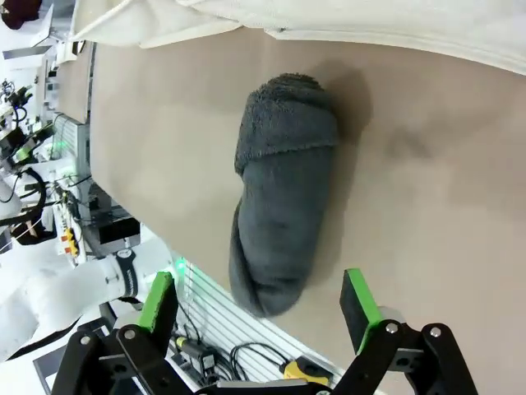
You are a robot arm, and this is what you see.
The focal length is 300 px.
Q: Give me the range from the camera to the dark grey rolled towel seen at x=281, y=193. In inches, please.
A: 8.4 inches
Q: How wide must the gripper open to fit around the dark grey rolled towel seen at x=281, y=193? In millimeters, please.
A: 67 millimeters
